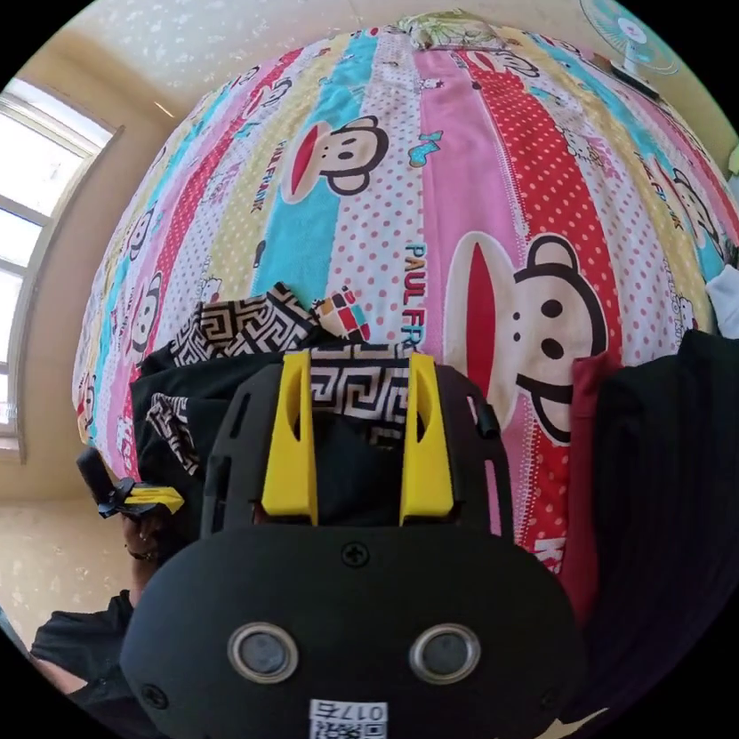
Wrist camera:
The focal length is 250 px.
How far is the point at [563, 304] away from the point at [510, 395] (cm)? About 10.3 cm.
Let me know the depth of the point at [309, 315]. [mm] 252 mm, roughly.
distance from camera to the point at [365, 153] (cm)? Its depth is about 27.6 cm.
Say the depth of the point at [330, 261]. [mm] It's about 271 mm away.
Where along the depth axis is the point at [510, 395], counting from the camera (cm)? 19.9 cm from the camera.
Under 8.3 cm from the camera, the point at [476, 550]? yep
